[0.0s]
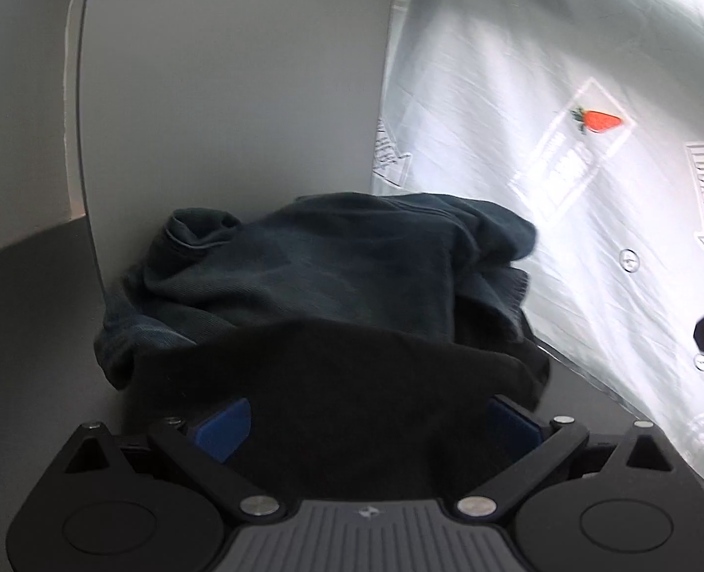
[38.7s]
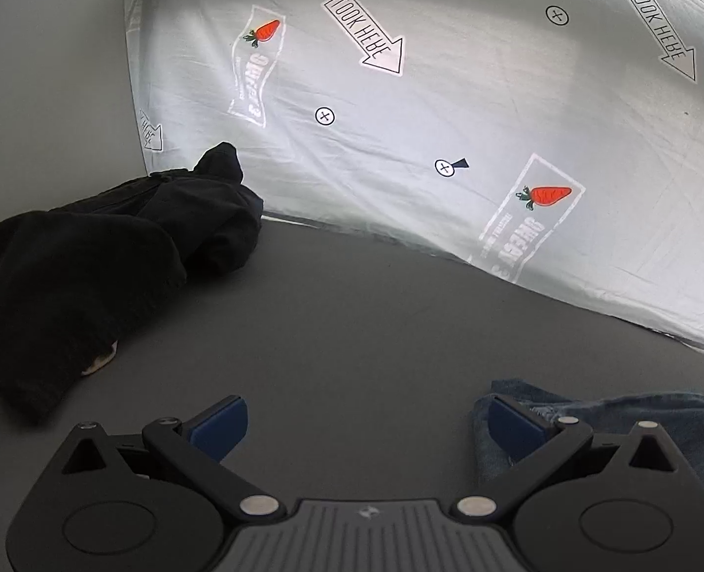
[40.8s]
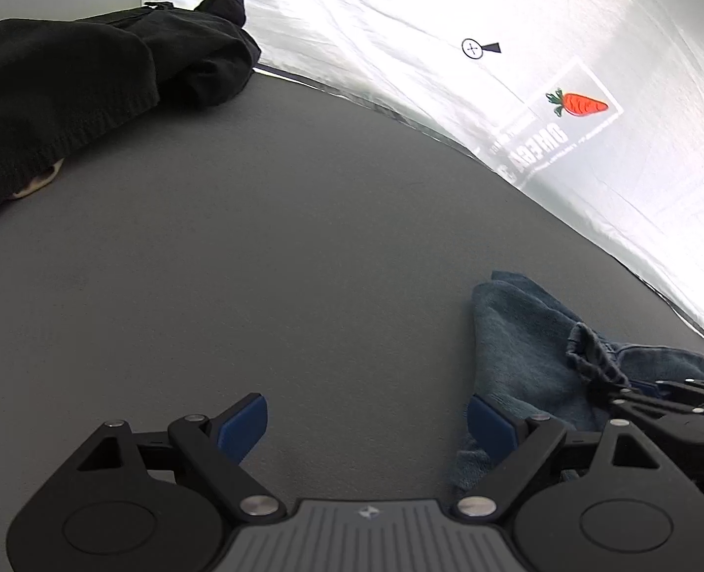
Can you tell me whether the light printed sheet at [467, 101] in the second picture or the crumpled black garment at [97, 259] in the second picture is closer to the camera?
the crumpled black garment
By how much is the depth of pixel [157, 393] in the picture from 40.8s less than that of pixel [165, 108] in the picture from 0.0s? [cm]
8.8 cm
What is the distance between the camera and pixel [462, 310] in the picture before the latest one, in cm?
45.1 cm
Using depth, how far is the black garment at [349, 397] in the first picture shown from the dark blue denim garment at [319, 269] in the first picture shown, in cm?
8.9 cm
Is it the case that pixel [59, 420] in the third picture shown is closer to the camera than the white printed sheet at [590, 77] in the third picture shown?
yes
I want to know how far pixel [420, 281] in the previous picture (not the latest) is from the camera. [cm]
49.8 cm
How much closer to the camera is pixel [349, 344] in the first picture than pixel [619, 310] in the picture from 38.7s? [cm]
28.8 cm
